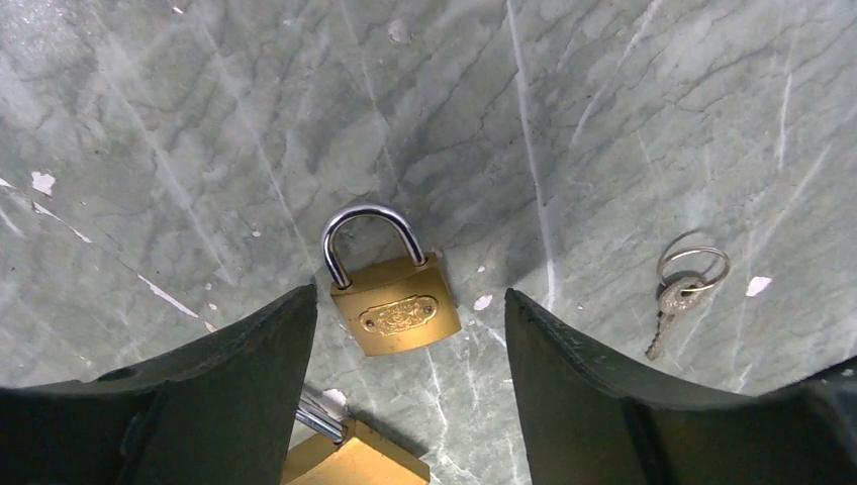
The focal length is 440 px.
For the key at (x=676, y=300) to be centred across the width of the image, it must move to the left.
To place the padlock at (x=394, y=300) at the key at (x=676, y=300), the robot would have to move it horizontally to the right in the image.
